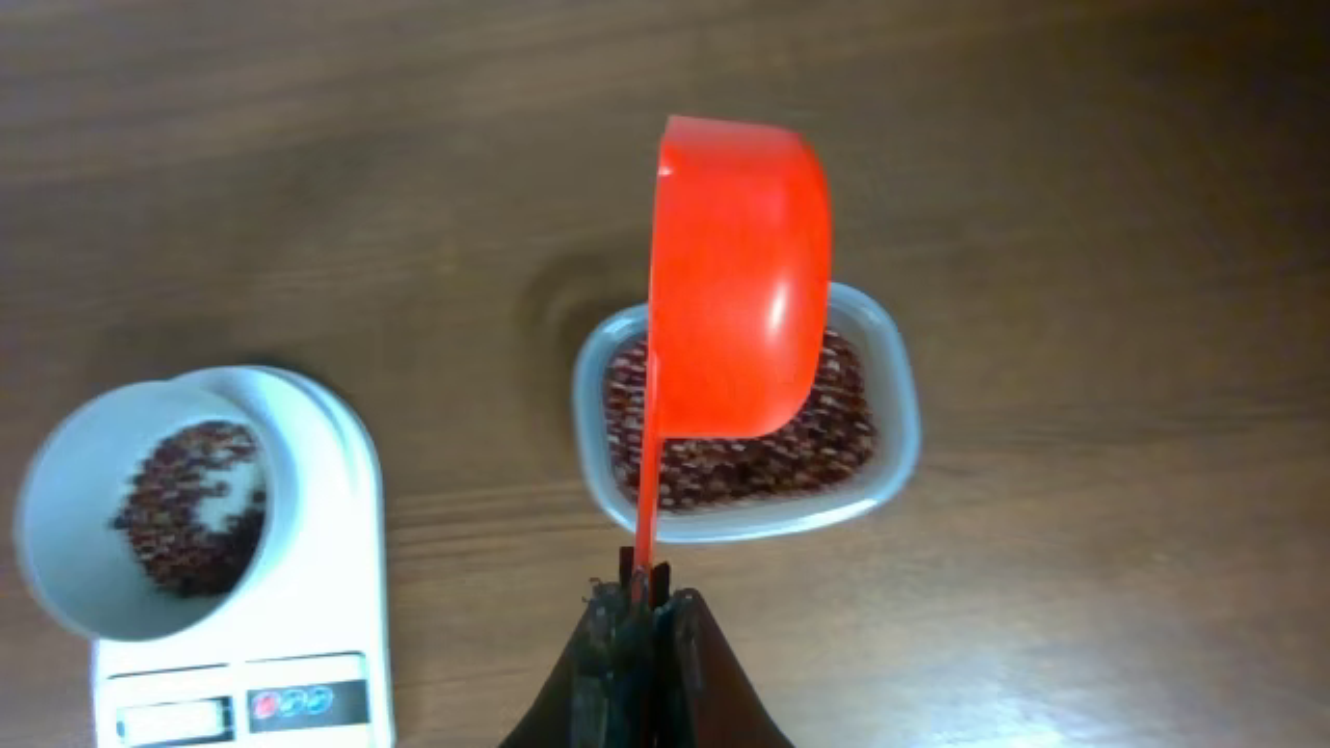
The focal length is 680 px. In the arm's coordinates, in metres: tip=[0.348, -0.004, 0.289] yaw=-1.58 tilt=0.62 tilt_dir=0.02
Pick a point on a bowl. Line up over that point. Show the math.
Bowl: pixel (722, 522)
Spot straight below the gripper: (670, 542)
Offset right in the image ≈ 0.025 m
Offset up in the image ≈ 0.009 m
Image right, in the arm's axes = (cos(yaw), sin(yaw)) = (cos(-1.58), sin(-1.58)) = (-0.009, -1.000)
Image up, in the arm's axes = (-sin(yaw), cos(yaw)) = (1.000, -0.009)
Move = offset right · image right + offset up · image up = 0.025 · (-0.009, -1.000) + 0.009 · (1.000, -0.009) = (0.009, -0.025) m
Target = tip + move = (0.348, -0.004) + (0.009, -0.025) = (0.357, -0.029) m
Length of the move = √(0.009² + (-0.025)²) = 0.027 m
Lined up already (within 0.02 m)? 0.027 ≥ 0.02, so no
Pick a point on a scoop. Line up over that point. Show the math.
Scoop: pixel (740, 237)
Spot straight below the gripper: (670, 542)
Offset right in the image ≈ 0.013 m
Offset up in the image ≈ 0.053 m
Image right, in the arm's axes = (cos(yaw), sin(yaw)) = (cos(-1.58), sin(-1.58)) = (-0.009, -1.000)
Image up, in the arm's axes = (-sin(yaw), cos(yaw)) = (1.000, -0.009)
Move = offset right · image right + offset up · image up = 0.013 · (-0.009, -1.000) + 0.053 · (1.000, -0.009) = (0.053, -0.013) m
Target = tip + move = (0.348, -0.004) + (0.053, -0.013) = (0.401, -0.017) m
Length of the move = √(0.053² + (-0.013)²) = 0.055 m
Lined up already (within 0.02 m)? 0.055 ≥ 0.02, so no
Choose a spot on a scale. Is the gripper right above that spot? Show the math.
Scale: pixel (271, 676)
Spot straight below the gripper: (670, 542)
Offset right in the image ≈ -0.215 m
Offset up in the image ≈ -0.076 m
Image right, in the arm's axes = (cos(yaw), sin(yaw)) = (cos(-1.58), sin(-1.58)) = (-0.009, -1.000)
Image up, in the arm's axes = (-sin(yaw), cos(yaw)) = (1.000, -0.009)
Move = offset right · image right + offset up · image up = -0.215 · (-0.009, -1.000) + (-0.076) · (1.000, -0.009) = (-0.074, 0.216) m
Target = tip + move = (0.348, -0.004) + (-0.074, 0.216) = (0.274, 0.212) m
Length of the move = √((-0.074)² + 0.216²) = 0.228 m
Lined up (within 0.02 m)? 0.228 ≥ 0.02, so no
